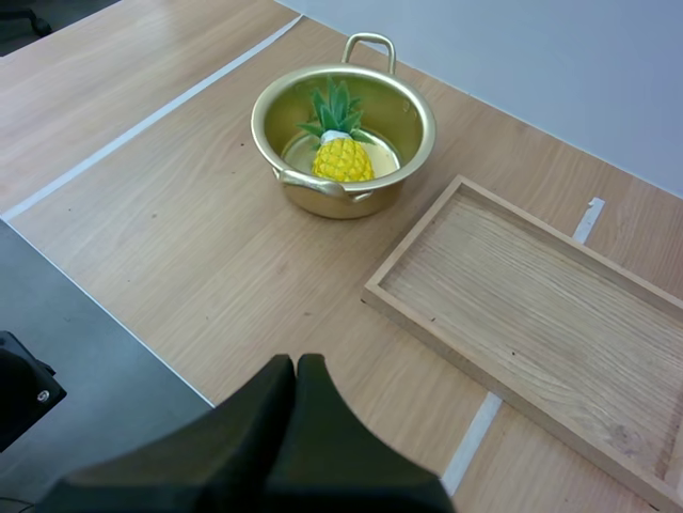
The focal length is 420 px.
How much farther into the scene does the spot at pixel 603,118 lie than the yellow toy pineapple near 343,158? By about 6.3 cm.
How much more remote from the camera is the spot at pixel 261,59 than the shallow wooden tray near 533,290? I'd say 16.1 cm.
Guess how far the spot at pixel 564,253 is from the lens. 38.1 cm or so.
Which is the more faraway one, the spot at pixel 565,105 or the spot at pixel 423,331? The spot at pixel 565,105, by depth.
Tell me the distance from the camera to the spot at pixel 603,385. Close to 32.2 cm.
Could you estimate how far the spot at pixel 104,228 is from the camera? Maybe 38.5 cm.
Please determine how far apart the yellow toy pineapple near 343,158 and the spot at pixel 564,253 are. The distance is about 22.2 cm.
